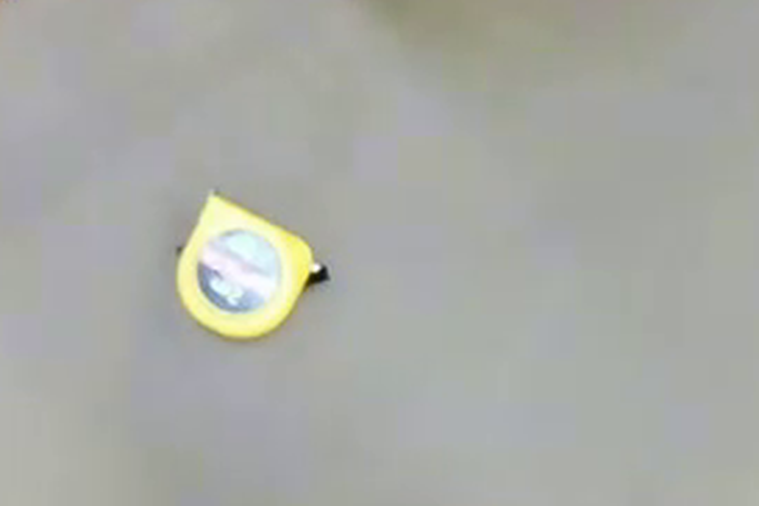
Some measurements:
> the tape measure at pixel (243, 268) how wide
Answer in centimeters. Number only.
6.0
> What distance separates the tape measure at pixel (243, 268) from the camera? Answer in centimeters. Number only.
45.8
